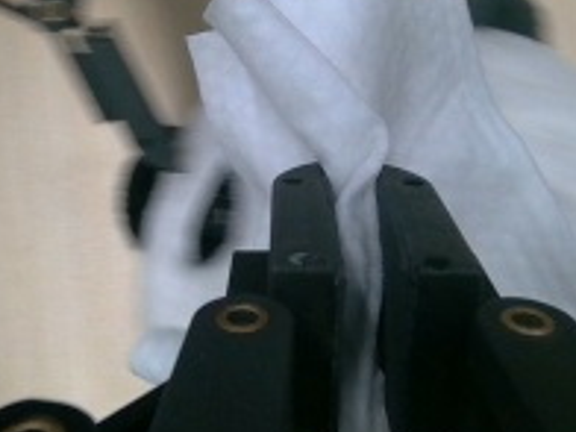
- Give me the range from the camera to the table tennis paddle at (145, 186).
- The camera can't see the table tennis paddle from here.
- Find the white wipe and give the pixel.
- (365, 66)
- Is pixel (351, 298) nearer than 130 millimetres to the camera or not?
- yes
- which one is more distant pixel (36, 213) or pixel (365, 136)
- The farther one is pixel (36, 213).
